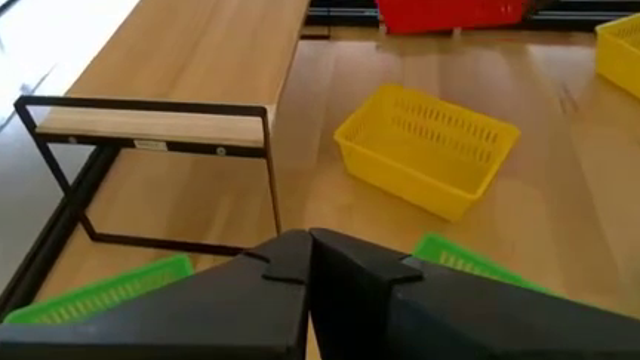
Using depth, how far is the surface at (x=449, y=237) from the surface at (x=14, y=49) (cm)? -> Approximately 315.6 cm
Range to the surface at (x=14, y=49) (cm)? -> Approximately 274.7 cm
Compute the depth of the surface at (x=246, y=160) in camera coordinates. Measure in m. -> Approximately 0.569 m
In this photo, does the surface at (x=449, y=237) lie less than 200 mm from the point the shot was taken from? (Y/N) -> N
